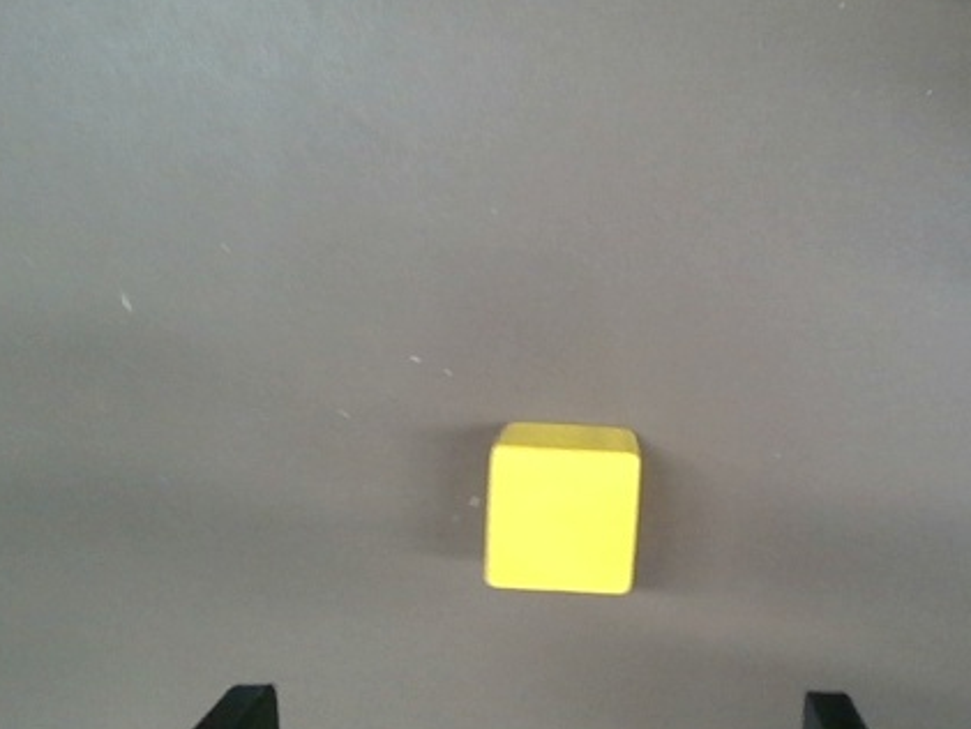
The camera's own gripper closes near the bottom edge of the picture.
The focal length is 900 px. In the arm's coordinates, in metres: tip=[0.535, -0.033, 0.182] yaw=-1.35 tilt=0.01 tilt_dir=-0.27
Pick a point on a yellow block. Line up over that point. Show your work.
Yellow block: pixel (563, 478)
Where the gripper would land: (569, 524)
Error right in the picture ≈ -0.002 m
Error up in the picture ≈ 0.016 m
Picture right, in the arm's axes = (cos(yaw), sin(yaw)) = (cos(-1.35), sin(-1.35)) = (0.219, -0.976)
Picture up, in the arm's axes = (-sin(yaw), cos(yaw)) = (0.976, 0.219)
Move = error right × picture right + error up × picture up = -0.002 × (0.219, -0.976) + 0.016 × (0.976, 0.219) = (0.015, 0.005) m
Goal = tip + move = (0.535, -0.033) + (0.015, 0.005) = (0.550, -0.028) m
Distance to move = √(0.015² + 0.005²) = 0.016 m
Lined up already (within 0.02 m)? 0.016 < 0.02, so yes
